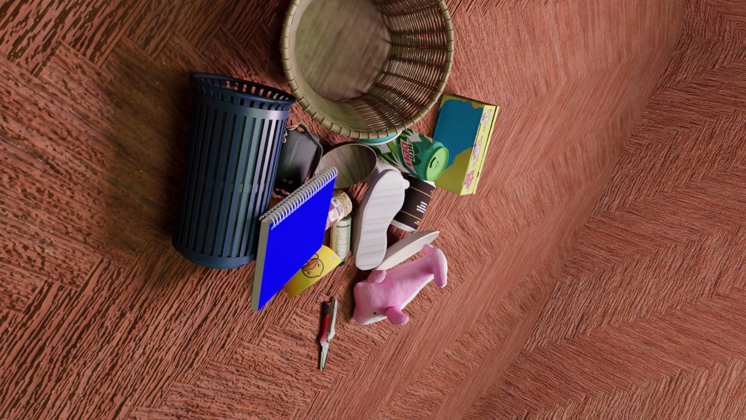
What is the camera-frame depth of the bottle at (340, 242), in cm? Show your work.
Edge pixels: (344, 217), (341, 263)
Physical span across the view ≈ 9.6 cm
Span in the image = √((344 − 341)² + (263 − 217)²) = 46 px
Focal length ≈ 530 px
Depth = focal length × physical span ÷ span in the image = 530 × 9.6 ÷ 46 = 110.6 cm
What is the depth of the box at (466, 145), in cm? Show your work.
Edge pixels: (471, 98), (447, 190)
Physical span across the view ≈ 22.6 cm
Span in the image = √((471 − 447)² + (190 − 98)²) = 95 px
Depth = focal length × physical span ÷ span in the image = 530 × 22.6 ÷ 95 = 126.1 cm
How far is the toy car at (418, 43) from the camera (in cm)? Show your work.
Edge pixels: (417, 23), (417, 57)
Physical span across the view ≈ 6.6 cm
Span in the image = 57 − 23 = 34 px
Depth = focal length × physical span ÷ span in the image = 530 × 6.6 ÷ 34 = 102.9 cm
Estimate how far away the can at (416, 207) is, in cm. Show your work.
Edge pixels: (422, 180), (404, 230)
Physical span across the view ≈ 12.4 cm
Span in the image = √((422 − 404)² + (230 − 180)²) = 53 px
Depth = focal length × physical span ÷ span in the image = 530 × 12.4 ÷ 53 = 124.0 cm
